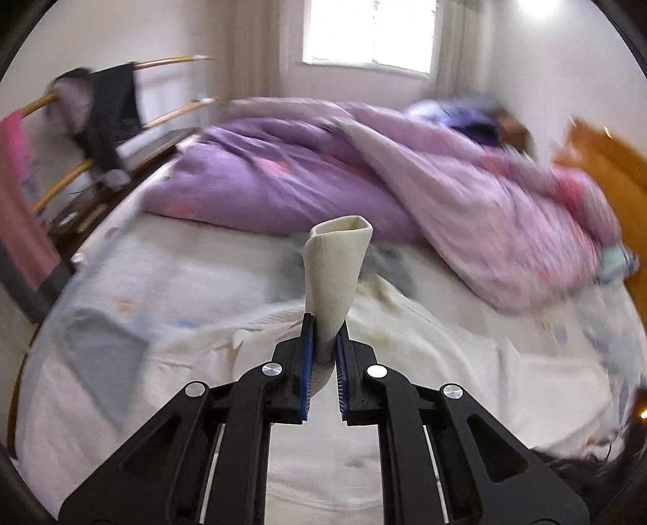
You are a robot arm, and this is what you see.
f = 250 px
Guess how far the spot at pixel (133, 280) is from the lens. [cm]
About 38.3 cm from the camera.
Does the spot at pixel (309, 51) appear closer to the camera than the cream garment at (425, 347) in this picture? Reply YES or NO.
NO.
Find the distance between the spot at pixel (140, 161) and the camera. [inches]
Maybe 46.3 in.
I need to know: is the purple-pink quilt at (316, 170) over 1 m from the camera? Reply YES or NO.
NO.
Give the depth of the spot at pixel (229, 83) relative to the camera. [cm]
The camera is 216.2 cm from the spot at pixel (229, 83).
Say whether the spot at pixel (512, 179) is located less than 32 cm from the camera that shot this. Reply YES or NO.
NO.
